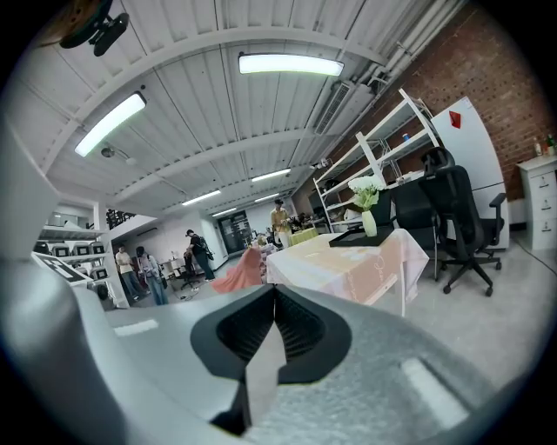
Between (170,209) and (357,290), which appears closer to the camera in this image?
(357,290)

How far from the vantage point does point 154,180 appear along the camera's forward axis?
2116 millimetres

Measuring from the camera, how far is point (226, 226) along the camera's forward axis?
531.2cm

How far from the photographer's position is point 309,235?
8.467 feet

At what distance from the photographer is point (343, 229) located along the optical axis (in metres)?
3.729

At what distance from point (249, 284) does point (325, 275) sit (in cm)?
129.2

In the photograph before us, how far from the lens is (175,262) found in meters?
4.570

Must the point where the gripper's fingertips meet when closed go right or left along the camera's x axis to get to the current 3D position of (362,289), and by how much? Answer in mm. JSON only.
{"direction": "right", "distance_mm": 322}

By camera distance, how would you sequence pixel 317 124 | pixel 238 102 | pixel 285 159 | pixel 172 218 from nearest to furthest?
1. pixel 238 102
2. pixel 317 124
3. pixel 285 159
4. pixel 172 218

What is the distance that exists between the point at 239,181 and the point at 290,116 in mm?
2713

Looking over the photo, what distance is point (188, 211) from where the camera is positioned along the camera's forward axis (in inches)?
196.29

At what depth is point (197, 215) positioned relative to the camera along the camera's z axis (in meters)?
5.056

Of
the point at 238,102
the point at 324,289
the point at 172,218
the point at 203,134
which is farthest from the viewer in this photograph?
the point at 172,218

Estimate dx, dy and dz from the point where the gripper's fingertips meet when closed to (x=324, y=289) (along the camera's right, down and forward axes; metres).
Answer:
(0.159, 0.167, 0.255)

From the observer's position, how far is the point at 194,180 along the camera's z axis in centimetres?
318.2

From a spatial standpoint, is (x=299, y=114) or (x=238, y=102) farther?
(x=299, y=114)

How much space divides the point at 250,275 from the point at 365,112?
3389mm

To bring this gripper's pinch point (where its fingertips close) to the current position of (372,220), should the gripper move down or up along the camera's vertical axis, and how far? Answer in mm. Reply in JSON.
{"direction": "up", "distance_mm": 45}

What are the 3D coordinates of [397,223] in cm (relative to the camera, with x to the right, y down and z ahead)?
(149.6, 6.5, 126.4)

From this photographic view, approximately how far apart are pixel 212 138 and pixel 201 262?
133.27 inches

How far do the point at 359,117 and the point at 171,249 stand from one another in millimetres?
7413

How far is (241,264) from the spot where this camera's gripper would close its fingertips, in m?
1.479

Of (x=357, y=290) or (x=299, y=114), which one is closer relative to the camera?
(x=357, y=290)

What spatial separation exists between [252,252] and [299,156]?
3.490 meters

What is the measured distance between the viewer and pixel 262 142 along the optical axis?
8.004 ft

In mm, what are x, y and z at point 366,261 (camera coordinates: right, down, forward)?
(334, 155, 408)

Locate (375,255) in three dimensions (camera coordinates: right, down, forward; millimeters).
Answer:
(382, 139, 419)
